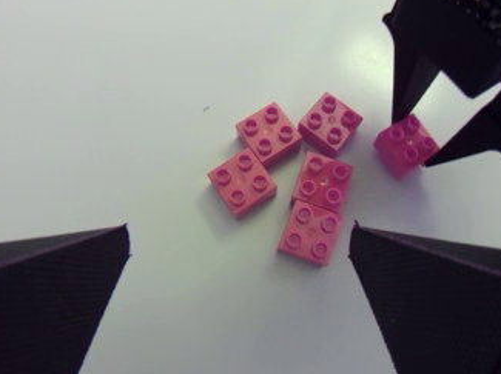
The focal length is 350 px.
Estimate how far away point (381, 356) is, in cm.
17.7
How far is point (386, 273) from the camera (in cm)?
8.6
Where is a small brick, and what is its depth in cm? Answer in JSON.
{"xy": [244, 185], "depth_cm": 20.9}
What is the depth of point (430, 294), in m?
0.06
